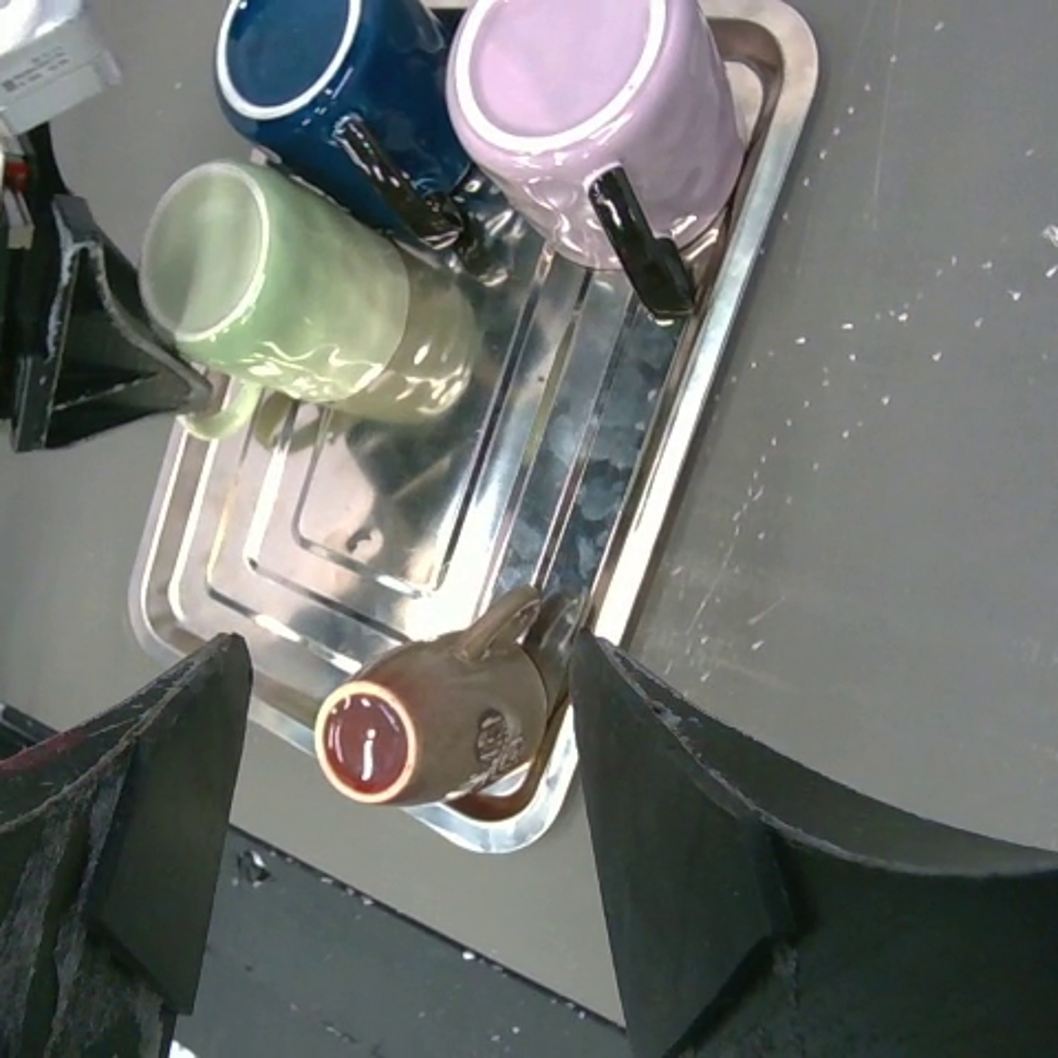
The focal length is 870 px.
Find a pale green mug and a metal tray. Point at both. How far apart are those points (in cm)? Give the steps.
Pale green mug: pixel (289, 298), depth ≈ 34.1 cm
Metal tray: pixel (653, 472), depth ≈ 33.3 cm
Gap in the image plane ≈ 15.8 cm
Depth gap = 34.1 - 33.3 = 0.8 cm
Distance = √(gap in the image plane² + depth gap²) = √(15.8² + 0.8²) = 15.8 cm
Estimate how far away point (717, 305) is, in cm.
32.2
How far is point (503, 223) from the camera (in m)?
0.38
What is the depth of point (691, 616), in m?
0.33
